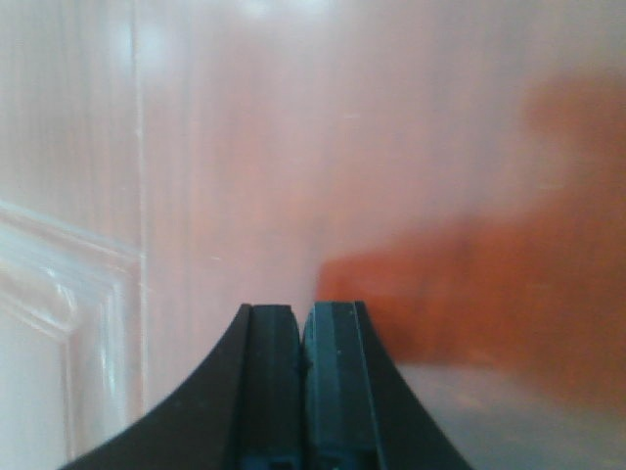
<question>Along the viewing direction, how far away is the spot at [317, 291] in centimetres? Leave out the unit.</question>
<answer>13.3</answer>
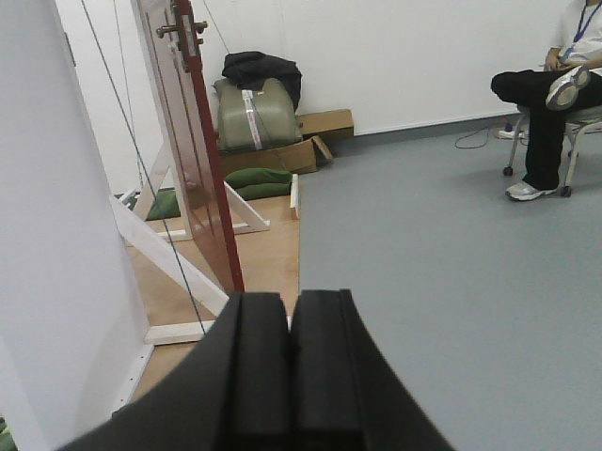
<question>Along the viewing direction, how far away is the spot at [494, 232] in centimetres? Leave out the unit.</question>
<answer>218.3</answer>
